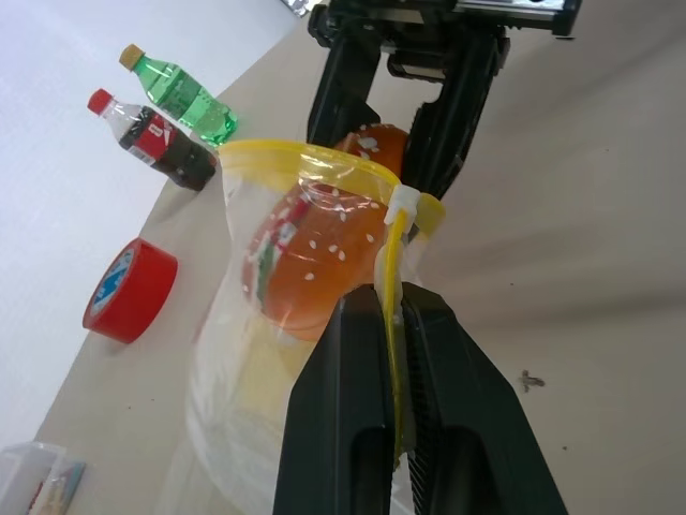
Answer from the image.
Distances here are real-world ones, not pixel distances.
measured distance the point at x=29, y=491 to the point at x=110, y=324: 15.8cm
measured distance the point at x=79, y=363 to the point at x=297, y=388: 57.4cm
measured distance the point at x=479, y=368 to the point at x=307, y=244: 7.4cm
